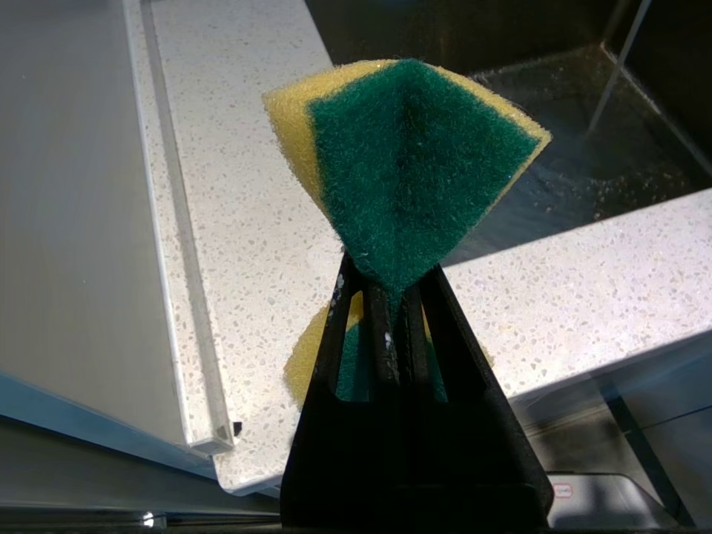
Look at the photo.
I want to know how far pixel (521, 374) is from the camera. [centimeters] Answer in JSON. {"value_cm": 30.5}
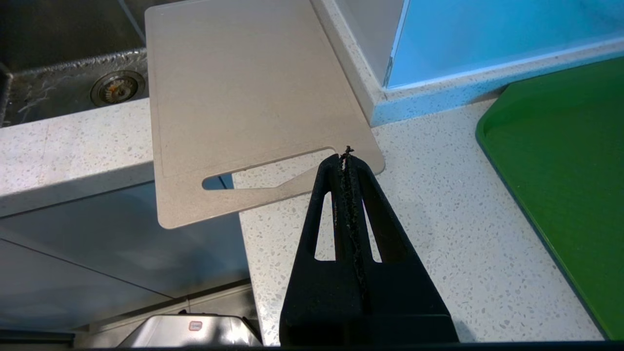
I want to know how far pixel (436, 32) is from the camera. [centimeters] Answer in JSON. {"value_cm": 28.6}
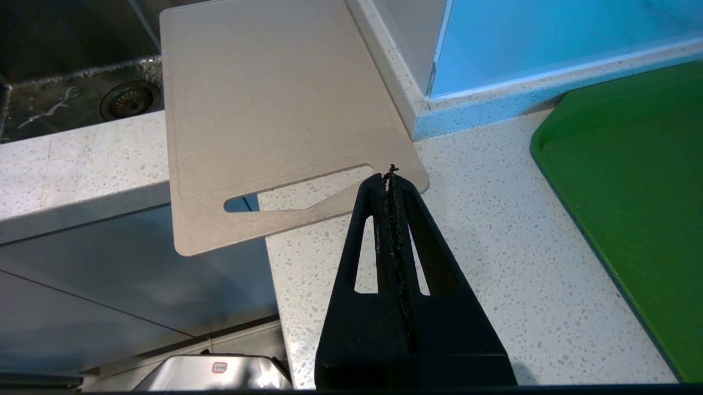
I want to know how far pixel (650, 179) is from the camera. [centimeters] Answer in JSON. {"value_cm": 33.2}
